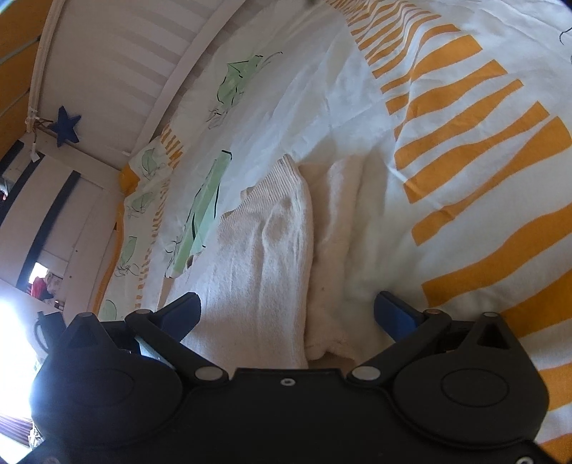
nearer of pixel (x=447, y=252) and pixel (x=91, y=178) - Pixel (x=447, y=252)
nearer of pixel (x=319, y=446) and pixel (x=124, y=264) - Pixel (x=319, y=446)
nearer of pixel (x=407, y=116) and pixel (x=464, y=302) - Pixel (x=464, y=302)
